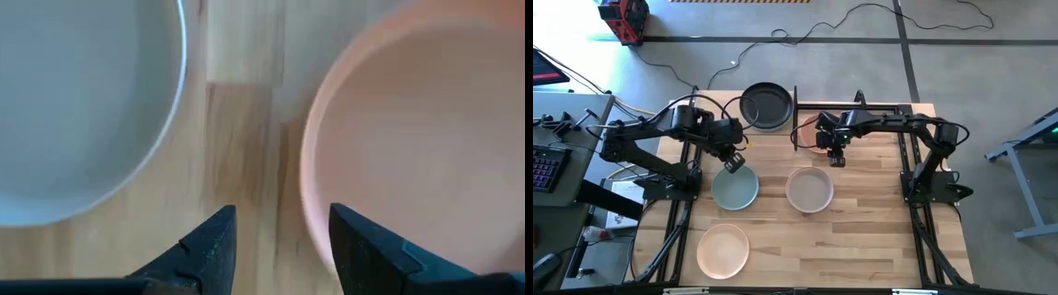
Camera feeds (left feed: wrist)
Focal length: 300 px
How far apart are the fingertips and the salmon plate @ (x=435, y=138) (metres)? 0.125 meters
